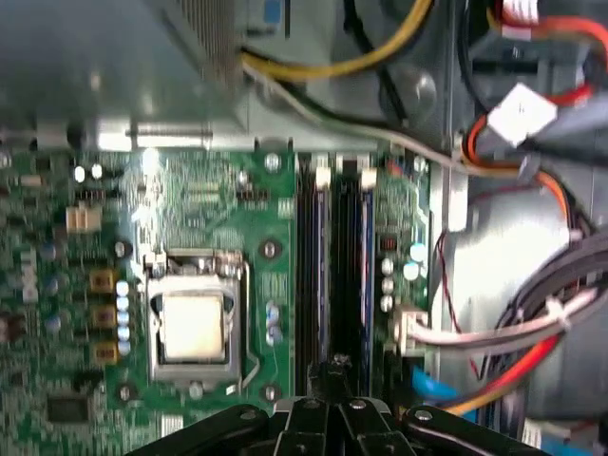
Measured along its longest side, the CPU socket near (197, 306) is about sixty-seven millimetres.
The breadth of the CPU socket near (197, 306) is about forty-six millimetres.
